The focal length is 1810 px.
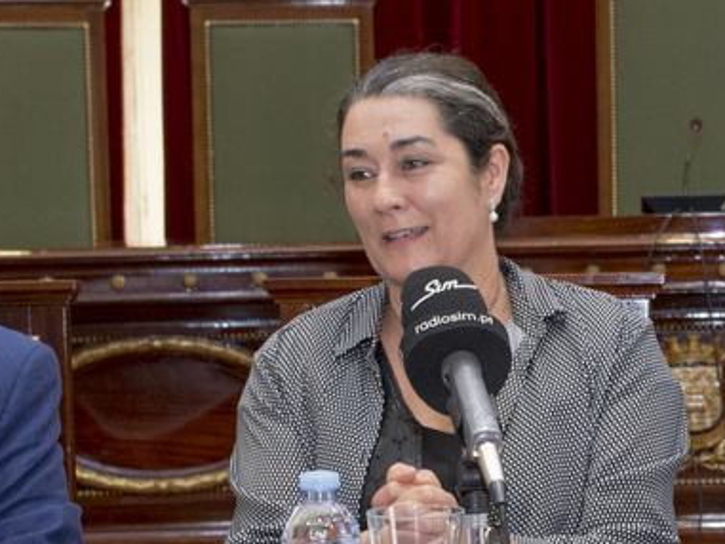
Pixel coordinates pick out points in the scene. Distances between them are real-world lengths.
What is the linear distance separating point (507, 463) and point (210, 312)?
2292 millimetres

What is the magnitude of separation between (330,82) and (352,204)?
3191 mm

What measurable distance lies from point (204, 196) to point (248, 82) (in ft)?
1.11

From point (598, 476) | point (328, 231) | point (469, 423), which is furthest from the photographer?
point (328, 231)

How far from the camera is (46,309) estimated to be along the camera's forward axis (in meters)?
3.79

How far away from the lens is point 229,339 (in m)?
4.14

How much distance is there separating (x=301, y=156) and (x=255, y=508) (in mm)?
3294

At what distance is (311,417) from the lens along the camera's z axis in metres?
1.99

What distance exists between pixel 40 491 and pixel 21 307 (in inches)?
70.7

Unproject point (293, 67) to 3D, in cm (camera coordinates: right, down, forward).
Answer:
(-17, -56, 516)

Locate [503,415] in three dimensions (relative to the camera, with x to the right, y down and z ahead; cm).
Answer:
(15, 15, 193)

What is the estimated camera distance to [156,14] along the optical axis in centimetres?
655

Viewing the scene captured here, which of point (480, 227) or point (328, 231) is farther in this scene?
point (328, 231)

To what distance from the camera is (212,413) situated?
4.15 metres

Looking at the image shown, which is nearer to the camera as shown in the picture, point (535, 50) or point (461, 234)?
point (461, 234)

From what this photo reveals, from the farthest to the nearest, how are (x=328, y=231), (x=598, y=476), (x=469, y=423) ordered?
(x=328, y=231)
(x=598, y=476)
(x=469, y=423)

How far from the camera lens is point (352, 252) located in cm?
420

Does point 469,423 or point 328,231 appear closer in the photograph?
point 469,423

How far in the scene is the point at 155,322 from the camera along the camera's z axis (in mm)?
4153

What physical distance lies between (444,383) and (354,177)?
0.73m

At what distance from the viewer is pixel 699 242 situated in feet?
12.6

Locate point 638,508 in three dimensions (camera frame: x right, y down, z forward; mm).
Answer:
(287, 248, 1868)

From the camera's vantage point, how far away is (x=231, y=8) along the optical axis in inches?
205
